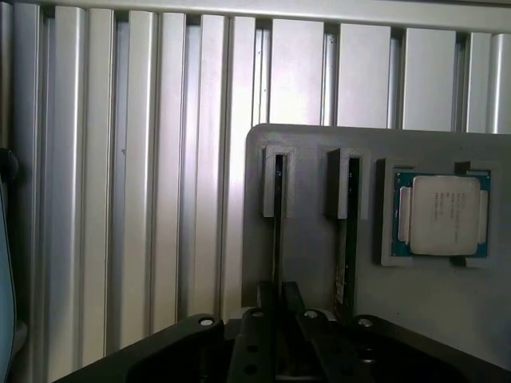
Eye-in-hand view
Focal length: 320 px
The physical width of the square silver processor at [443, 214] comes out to 3.9 cm.
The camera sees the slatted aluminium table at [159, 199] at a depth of 17.9 cm.
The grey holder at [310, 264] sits 17.4 cm from the camera.
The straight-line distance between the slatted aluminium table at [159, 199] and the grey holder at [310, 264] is 9.3 cm.
